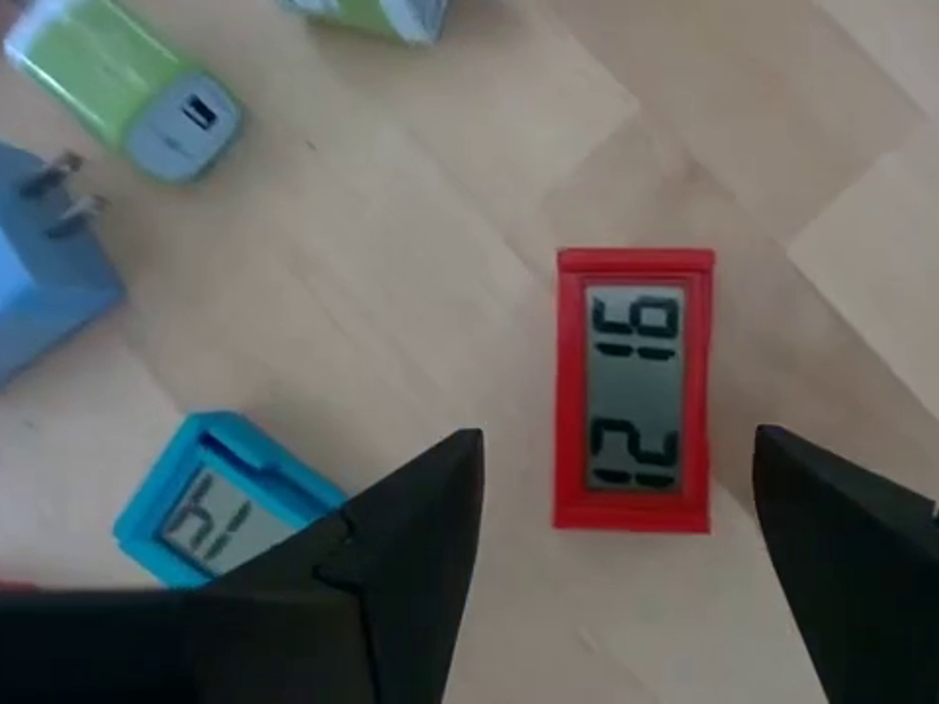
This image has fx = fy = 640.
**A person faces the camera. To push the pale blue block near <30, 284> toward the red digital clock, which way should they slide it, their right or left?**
left

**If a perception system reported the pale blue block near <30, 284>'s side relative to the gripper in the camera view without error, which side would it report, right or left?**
left

